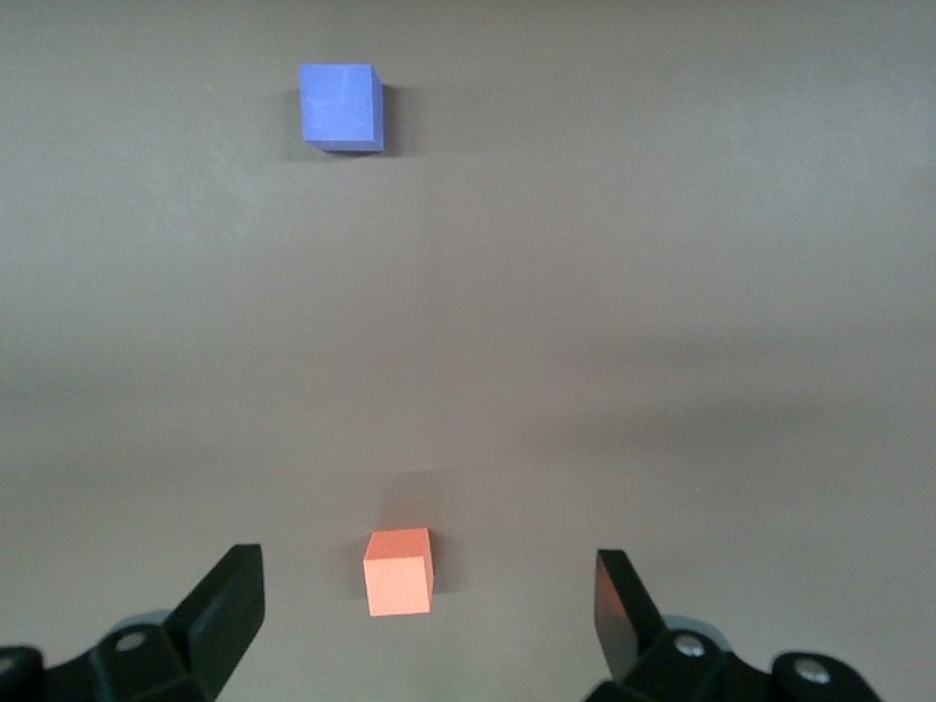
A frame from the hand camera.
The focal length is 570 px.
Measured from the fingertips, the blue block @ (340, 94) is 16.5 in away.
